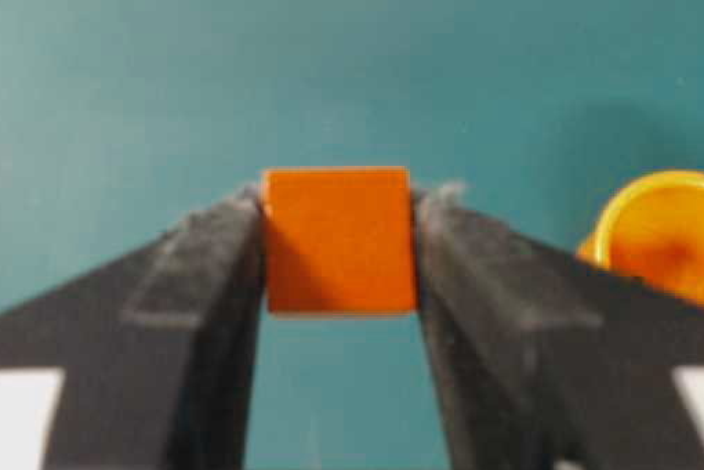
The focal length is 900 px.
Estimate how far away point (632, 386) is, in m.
0.075
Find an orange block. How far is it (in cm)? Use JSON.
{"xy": [337, 223], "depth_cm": 13.6}
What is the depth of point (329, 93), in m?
0.339
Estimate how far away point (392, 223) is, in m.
0.135
